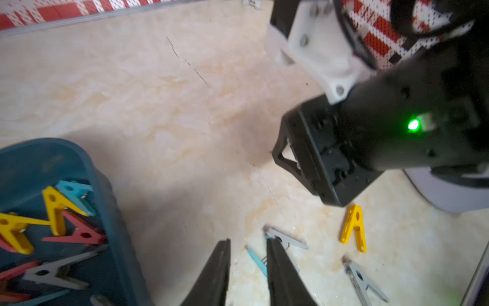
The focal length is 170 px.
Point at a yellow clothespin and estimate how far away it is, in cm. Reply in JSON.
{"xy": [354, 223], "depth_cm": 23.7}
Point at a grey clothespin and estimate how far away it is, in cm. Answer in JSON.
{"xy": [362, 283], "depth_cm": 21.0}
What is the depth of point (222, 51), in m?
0.368
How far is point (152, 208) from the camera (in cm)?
21.4
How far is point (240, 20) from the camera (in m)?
0.431
